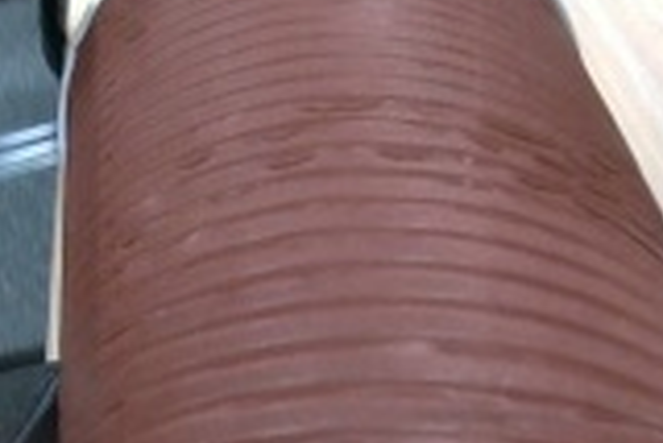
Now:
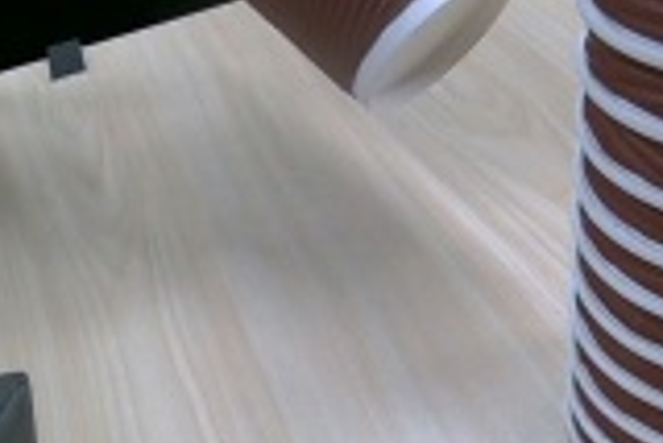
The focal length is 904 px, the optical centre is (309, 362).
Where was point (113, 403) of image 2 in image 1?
hidden
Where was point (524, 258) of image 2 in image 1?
out of view
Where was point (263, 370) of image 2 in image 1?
hidden
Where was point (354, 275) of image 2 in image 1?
hidden
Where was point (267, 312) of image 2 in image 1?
hidden
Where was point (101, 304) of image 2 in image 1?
hidden
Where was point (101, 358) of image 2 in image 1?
hidden
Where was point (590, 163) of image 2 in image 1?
out of view
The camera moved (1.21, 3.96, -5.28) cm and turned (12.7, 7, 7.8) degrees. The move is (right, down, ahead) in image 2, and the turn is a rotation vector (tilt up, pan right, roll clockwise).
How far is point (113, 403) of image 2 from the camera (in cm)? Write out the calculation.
Same point in image 1: hidden, so can't triangulate
Depth ≈ 30.9 cm
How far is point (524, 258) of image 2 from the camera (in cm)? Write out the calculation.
Same point in image 1: out of view, so can't triangulate
Depth ≈ 32.8 cm
